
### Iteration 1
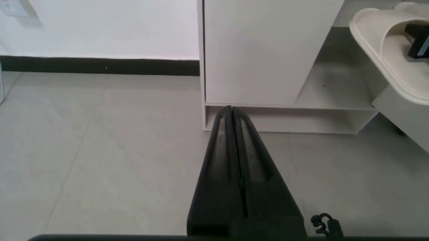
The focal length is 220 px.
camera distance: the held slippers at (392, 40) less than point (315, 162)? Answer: yes
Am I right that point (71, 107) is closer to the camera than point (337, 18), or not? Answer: no

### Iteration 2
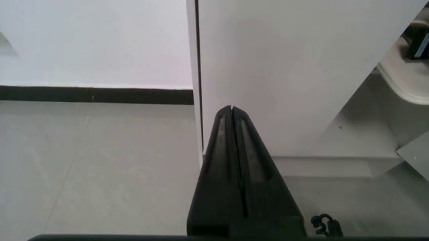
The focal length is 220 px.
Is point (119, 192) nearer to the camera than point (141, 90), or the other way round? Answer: Comparing point (141, 90) with point (119, 192), the nearer to the camera is point (119, 192).

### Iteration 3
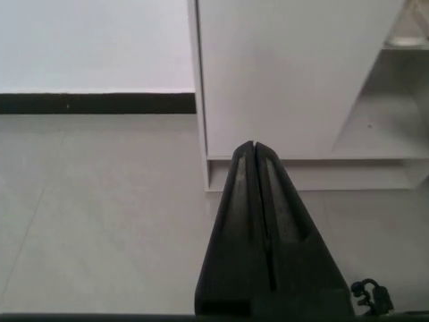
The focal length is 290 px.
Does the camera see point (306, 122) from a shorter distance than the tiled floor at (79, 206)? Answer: yes
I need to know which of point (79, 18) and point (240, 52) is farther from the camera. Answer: In terms of distance to the camera, between point (79, 18) and point (240, 52) the larger belongs to point (79, 18).
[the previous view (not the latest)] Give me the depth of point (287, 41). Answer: Point (287, 41) sits 0.292 meters from the camera.

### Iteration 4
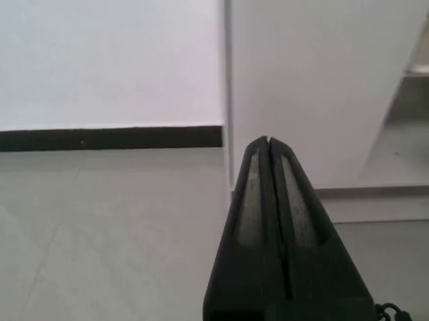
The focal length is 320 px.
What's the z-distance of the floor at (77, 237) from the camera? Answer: The floor at (77, 237) has a depth from the camera of 0.764 meters.
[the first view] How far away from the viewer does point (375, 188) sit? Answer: Point (375, 188) appears at a camera distance of 0.670 meters.
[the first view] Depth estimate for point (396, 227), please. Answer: The photo places point (396, 227) at a depth of 0.606 meters.

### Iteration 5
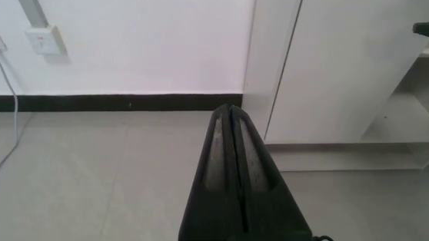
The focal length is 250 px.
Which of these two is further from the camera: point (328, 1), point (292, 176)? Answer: Given point (328, 1) and point (292, 176), the farther one from the lens is point (292, 176).
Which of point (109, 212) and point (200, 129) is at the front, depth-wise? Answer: Depth-wise, of point (109, 212) and point (200, 129), the nearer is point (109, 212).
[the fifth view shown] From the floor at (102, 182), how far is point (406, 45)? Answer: The distance from the floor at (102, 182) to point (406, 45) is 0.818 meters.
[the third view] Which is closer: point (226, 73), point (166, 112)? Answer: Of point (226, 73) and point (166, 112), nearest the camera position is point (226, 73).
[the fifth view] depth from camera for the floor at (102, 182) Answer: Looking through the camera, the floor at (102, 182) is about 0.721 meters away.
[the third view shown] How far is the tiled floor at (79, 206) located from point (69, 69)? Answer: Going straight from the tiled floor at (79, 206) to point (69, 69) covers 0.359 meters.
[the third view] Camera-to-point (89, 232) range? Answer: The camera sees point (89, 232) at a depth of 0.685 meters.
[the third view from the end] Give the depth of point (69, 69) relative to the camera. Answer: The camera sees point (69, 69) at a depth of 0.775 meters.
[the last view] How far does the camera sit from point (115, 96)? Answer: The estimated depth of point (115, 96) from the camera is 0.859 meters.
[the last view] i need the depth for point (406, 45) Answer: In camera coordinates, point (406, 45) has a depth of 0.493 meters.
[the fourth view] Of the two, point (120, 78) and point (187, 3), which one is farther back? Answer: Out of point (120, 78) and point (187, 3), the one further from the camera is point (120, 78).
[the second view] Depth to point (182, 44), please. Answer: Measured from the camera, point (182, 44) is 0.617 meters away.
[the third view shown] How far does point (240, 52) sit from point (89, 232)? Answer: The Euclidean distance from point (89, 232) to point (240, 52) measures 0.531 meters.
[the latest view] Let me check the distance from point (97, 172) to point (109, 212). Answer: Point (97, 172) and point (109, 212) are 0.141 meters apart.
